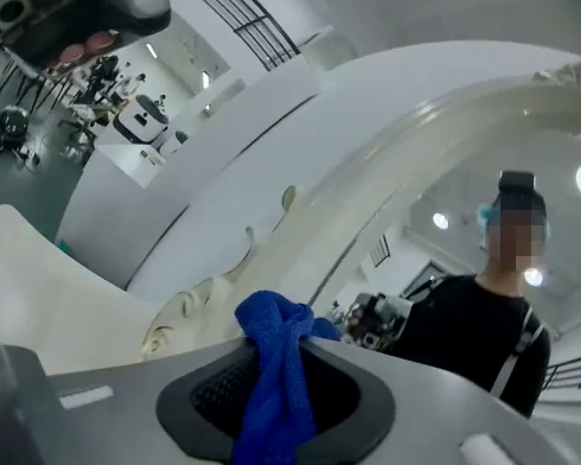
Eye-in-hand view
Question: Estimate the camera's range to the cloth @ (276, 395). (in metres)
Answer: 0.072 m

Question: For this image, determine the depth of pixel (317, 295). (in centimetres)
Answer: 12.7 cm

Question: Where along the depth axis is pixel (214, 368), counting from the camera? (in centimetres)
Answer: 5.8 cm

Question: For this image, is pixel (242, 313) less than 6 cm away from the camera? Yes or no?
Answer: no

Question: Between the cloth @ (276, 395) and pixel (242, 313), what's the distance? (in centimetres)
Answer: 5.1 cm

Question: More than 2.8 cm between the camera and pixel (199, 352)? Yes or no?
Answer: yes

